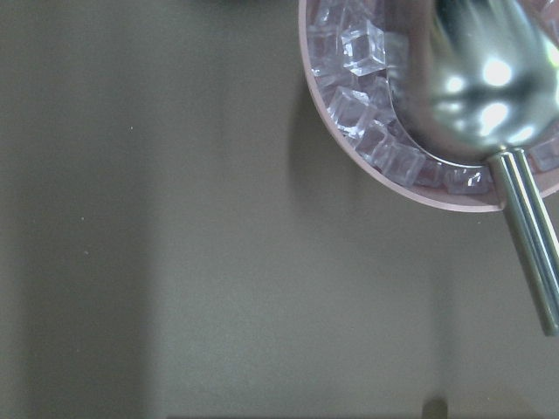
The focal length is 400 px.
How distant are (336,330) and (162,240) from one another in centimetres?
15.3

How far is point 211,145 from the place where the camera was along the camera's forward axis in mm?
300

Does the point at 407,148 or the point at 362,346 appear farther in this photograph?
the point at 362,346

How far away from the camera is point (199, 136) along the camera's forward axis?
298 millimetres

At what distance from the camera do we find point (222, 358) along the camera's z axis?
31.3cm

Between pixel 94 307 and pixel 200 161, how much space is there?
0.134 m

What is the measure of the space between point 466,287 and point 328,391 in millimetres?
140

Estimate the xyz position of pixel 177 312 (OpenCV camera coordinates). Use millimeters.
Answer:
(-78, 79, 307)

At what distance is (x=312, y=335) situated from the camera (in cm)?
32.0

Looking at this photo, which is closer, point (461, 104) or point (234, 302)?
point (461, 104)

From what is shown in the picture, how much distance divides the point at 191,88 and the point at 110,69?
5.8 centimetres

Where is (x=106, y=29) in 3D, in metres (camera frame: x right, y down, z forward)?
(-0.123, -0.127, 0.286)

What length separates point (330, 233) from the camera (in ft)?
1.031

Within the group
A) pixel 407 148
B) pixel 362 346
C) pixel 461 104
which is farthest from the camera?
pixel 362 346

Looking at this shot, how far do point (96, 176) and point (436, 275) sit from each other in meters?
0.272

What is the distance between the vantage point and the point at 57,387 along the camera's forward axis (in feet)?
0.993

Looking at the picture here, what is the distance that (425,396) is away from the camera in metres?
0.334

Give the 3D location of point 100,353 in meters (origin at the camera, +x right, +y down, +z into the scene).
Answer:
(-0.136, 0.110, 0.304)

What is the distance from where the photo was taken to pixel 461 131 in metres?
0.216

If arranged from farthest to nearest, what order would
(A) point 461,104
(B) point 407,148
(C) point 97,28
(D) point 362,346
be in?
1. (D) point 362,346
2. (C) point 97,28
3. (B) point 407,148
4. (A) point 461,104

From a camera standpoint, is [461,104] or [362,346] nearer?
[461,104]

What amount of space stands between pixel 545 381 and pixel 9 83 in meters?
0.484

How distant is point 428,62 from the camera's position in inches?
8.77
